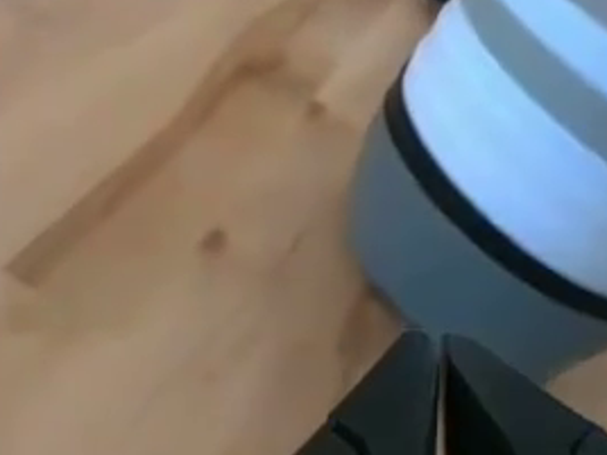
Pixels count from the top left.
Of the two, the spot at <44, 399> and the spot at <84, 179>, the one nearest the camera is the spot at <44, 399>.
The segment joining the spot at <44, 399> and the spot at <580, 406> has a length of 7.7 inches.
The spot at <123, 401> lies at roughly 7.5 inches from the camera.
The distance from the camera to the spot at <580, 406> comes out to 10.8 inches.
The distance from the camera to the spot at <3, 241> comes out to 8.1 inches.
